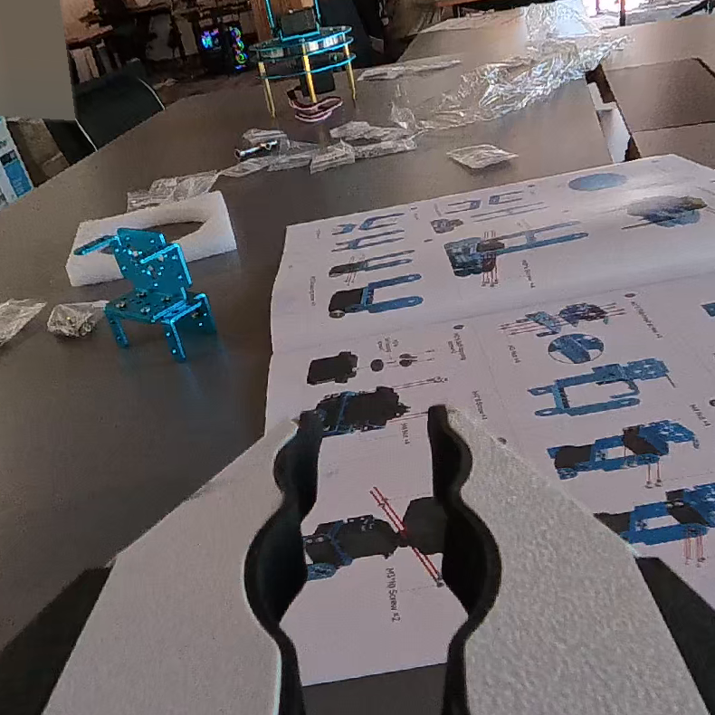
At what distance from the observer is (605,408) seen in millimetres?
286

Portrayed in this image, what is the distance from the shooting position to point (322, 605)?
22.1 cm

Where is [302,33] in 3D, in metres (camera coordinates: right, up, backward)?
(-0.057, 0.351, -0.887)

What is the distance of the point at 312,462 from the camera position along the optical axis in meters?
0.129

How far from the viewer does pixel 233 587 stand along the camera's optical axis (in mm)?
87

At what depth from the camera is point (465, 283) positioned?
1.283 ft

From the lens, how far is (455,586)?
0.107 meters

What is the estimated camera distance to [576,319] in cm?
34.8

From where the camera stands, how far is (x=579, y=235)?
40.8 cm

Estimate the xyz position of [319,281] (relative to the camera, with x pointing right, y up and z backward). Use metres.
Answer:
(-0.020, 0.040, -0.425)

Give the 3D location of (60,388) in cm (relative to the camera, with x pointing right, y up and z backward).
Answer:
(-15.6, -1.9, -39.4)

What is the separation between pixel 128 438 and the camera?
1.100ft
